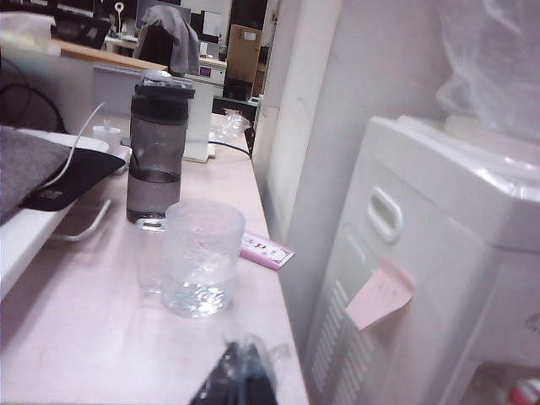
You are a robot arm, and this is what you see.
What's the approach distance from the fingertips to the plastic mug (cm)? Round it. About 23 cm
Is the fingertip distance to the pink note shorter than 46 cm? Yes
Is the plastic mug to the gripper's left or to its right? Left
